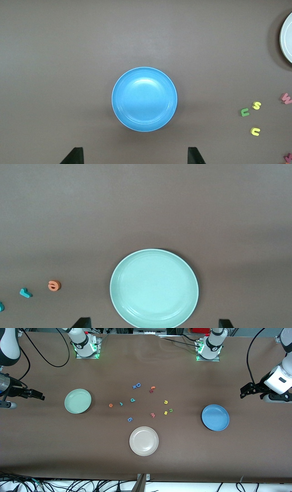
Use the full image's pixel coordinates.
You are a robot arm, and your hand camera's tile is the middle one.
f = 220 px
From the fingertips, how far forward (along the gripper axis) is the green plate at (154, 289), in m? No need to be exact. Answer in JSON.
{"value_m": 0.33}

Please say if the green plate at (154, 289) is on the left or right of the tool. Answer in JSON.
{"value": "left"}

